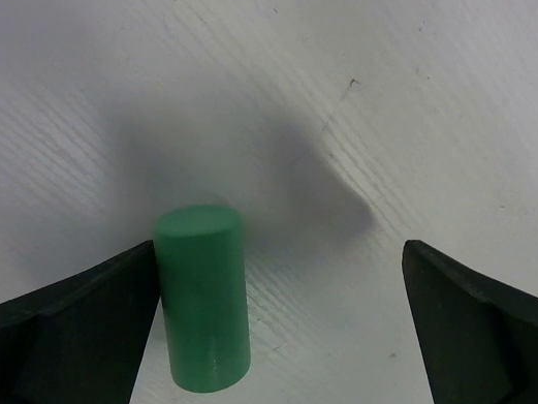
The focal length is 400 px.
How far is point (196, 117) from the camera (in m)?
0.14
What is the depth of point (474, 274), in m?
0.10
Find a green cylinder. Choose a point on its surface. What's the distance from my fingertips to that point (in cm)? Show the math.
Where the fingertips would meet: pixel (279, 268), depth ≈ 14.8 cm
Green cylinder: pixel (204, 297), depth ≈ 12.9 cm
Ahead = object depth - fingertip depth = 12.9 - 14.8 = -1.9 cm
Right of the fingertips ≈ -2.3 cm
Down from the fingertips ≈ 0.6 cm
Straight-line distance = √(ahead² + right² + down²) = √((-1.9)² + (-2.3)² + 0.6²) = 3.0 cm
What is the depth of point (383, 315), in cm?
17.6
